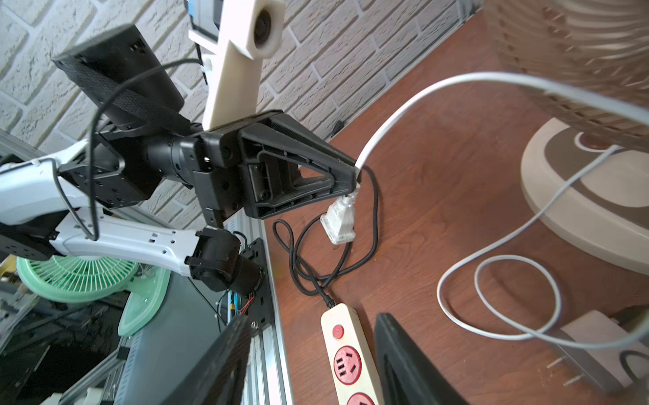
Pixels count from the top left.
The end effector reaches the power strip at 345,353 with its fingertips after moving 1.5 in to the right, 7.7 in down and 4.3 in forward.
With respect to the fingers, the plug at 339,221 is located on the right.
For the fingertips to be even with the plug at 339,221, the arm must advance 3.2 in.
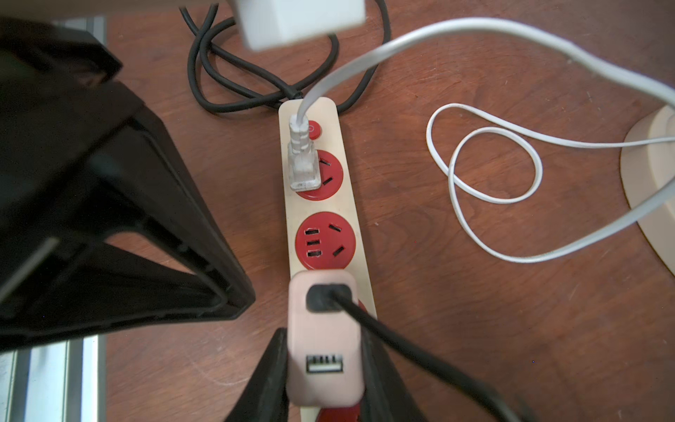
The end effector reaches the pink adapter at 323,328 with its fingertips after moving 0.1 in to the left, 0.9 in up and 0.5 in back.
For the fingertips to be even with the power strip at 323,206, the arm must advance 2.8 in.
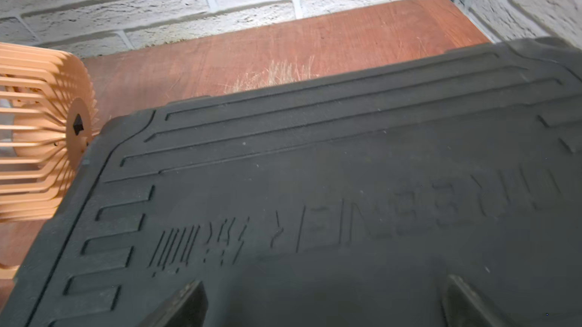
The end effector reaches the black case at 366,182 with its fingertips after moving 0.8 in to the right, 0.6 in up and 2.0 in forward.
